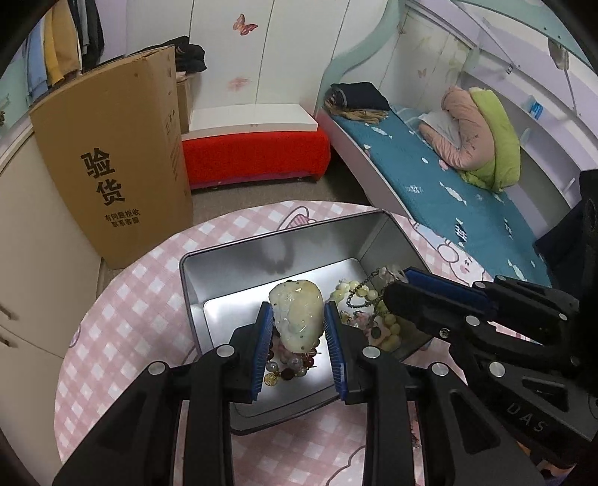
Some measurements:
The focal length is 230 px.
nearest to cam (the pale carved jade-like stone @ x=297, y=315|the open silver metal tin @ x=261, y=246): The pale carved jade-like stone.
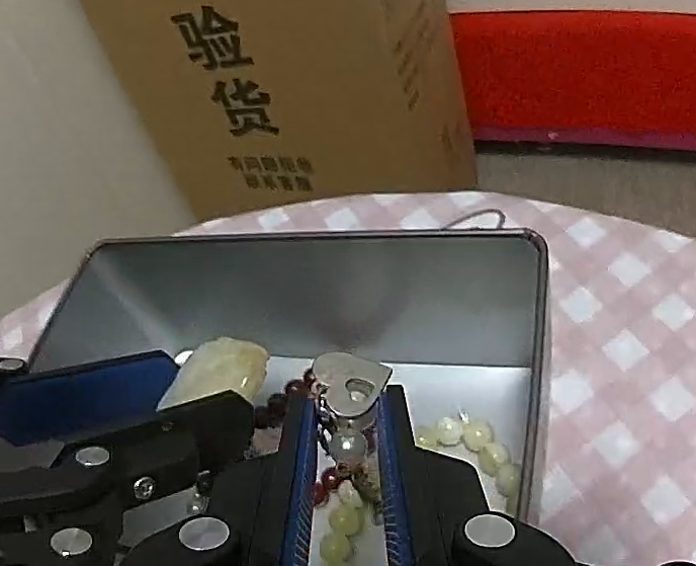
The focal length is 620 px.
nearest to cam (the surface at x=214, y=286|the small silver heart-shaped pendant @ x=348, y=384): The small silver heart-shaped pendant @ x=348, y=384.
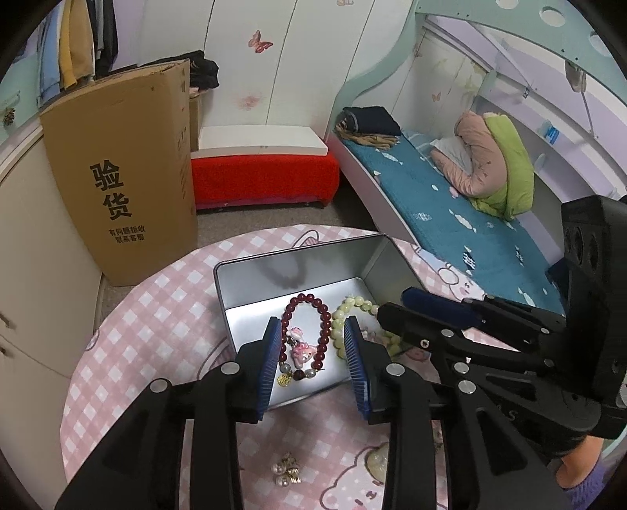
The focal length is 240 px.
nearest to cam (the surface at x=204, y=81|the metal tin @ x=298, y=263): The metal tin @ x=298, y=263.
